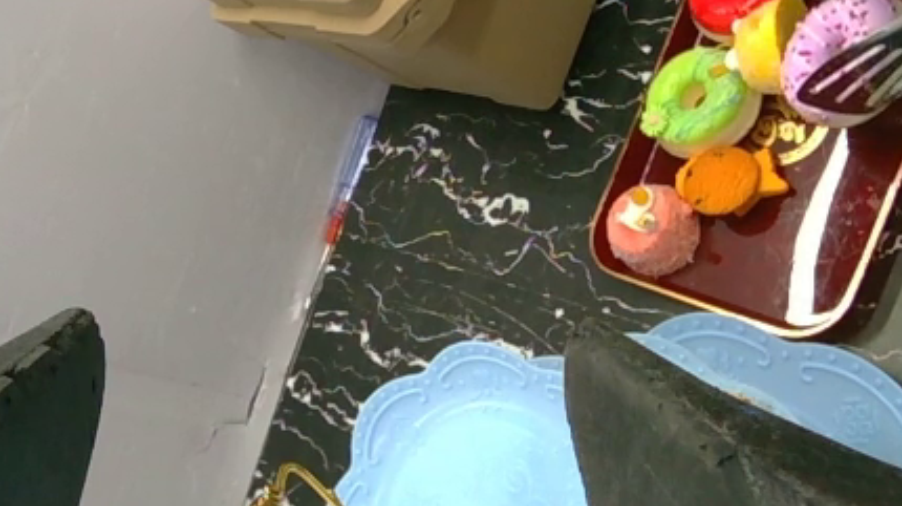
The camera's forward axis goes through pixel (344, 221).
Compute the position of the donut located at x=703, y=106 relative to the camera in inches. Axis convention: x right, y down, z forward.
(8.3, -2.7, 20.9)
